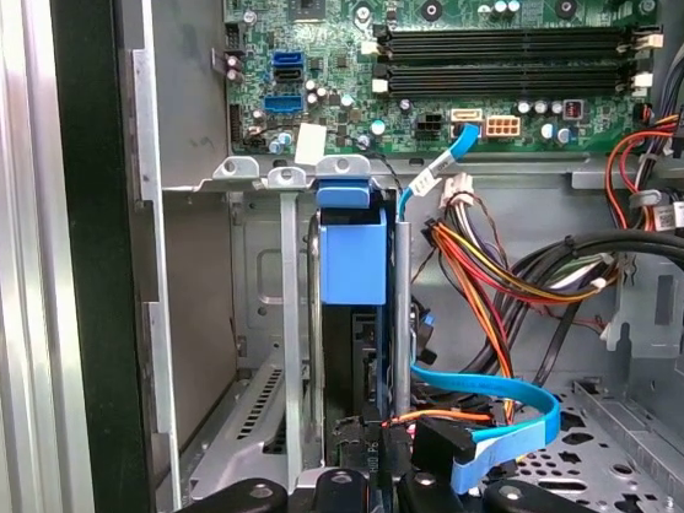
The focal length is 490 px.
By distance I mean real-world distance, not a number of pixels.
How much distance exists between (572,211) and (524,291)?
94mm

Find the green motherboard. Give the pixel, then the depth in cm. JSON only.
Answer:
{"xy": [500, 32], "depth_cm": 27.7}

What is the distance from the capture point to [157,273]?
15.5cm

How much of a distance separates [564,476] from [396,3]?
0.267m

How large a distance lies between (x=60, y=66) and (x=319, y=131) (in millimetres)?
127

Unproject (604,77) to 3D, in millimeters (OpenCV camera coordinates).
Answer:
(150, -102, 276)

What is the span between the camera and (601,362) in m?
0.318

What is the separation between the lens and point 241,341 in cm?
32.8

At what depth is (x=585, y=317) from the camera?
31.4 centimetres

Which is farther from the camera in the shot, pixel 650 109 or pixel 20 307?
pixel 20 307

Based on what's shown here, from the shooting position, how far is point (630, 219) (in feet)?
0.922

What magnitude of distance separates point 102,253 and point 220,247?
0.144 m

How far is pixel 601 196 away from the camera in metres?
0.301

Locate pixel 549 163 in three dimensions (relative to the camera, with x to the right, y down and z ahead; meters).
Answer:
(0.128, -0.057, 0.299)

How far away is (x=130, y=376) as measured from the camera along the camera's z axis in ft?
0.499

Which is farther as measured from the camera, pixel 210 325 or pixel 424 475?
pixel 210 325

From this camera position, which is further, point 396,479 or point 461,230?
point 461,230

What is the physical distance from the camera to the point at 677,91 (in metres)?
0.271
